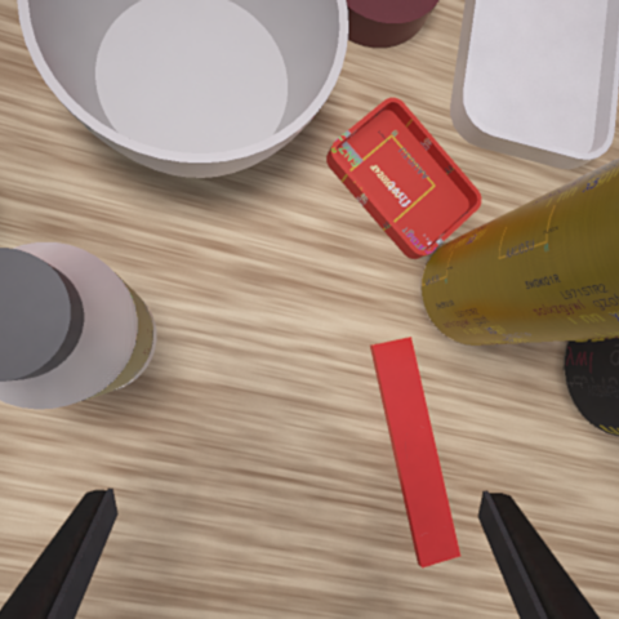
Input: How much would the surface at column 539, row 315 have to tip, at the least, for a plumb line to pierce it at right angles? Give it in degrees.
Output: About 90°.
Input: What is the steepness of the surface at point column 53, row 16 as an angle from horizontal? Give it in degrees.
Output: About 77°.
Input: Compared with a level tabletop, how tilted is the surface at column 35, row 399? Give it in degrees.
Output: About 63°.
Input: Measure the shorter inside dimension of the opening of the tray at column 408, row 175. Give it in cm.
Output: About 4.2 centimetres.
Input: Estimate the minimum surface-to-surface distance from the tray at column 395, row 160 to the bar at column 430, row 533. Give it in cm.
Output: About 3.8 centimetres.
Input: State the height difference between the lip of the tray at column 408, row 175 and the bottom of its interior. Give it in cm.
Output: About 0.8 centimetres.
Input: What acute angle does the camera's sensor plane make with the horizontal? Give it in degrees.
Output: About 13°.
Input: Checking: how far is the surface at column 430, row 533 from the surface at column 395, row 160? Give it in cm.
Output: About 17.6 centimetres.
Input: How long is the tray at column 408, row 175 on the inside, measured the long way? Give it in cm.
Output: About 6.4 centimetres.
